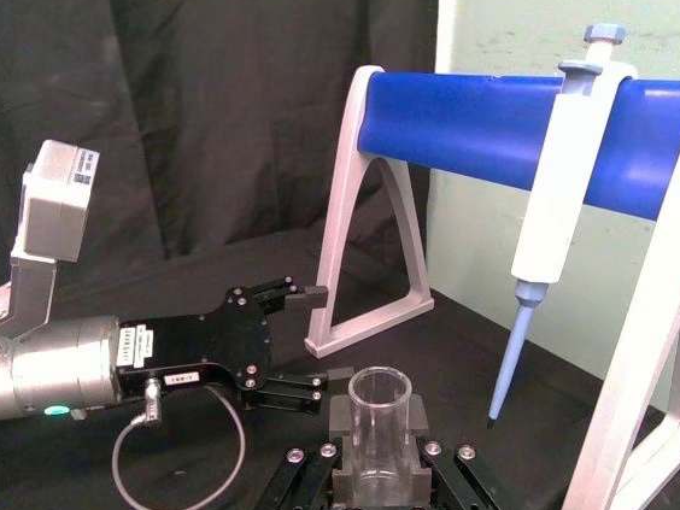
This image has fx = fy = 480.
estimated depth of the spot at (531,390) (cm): 45
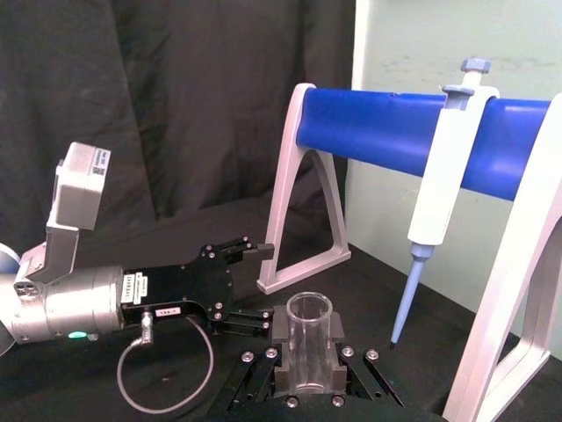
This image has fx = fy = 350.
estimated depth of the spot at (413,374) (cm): 37
